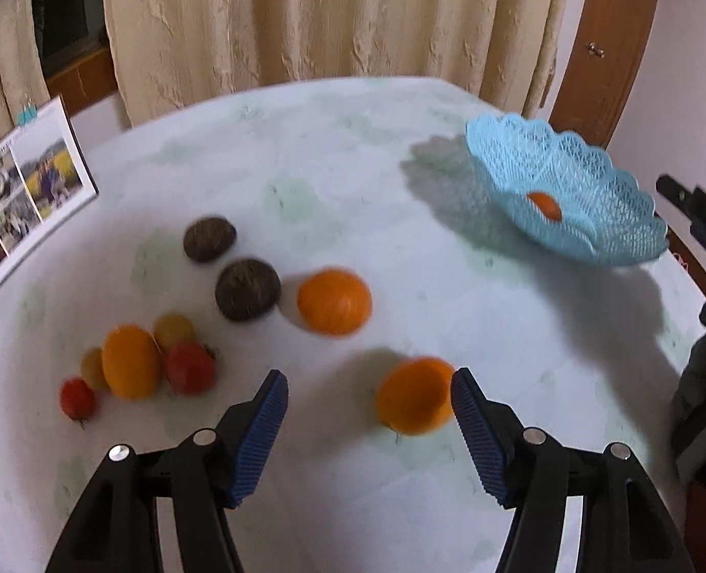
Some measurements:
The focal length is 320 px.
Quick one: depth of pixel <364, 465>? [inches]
5.3

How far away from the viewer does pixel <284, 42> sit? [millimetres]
461

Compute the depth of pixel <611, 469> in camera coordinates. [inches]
1.9

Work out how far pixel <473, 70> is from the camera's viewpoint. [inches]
26.8

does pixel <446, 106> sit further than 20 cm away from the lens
yes

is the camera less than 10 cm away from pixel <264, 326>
no

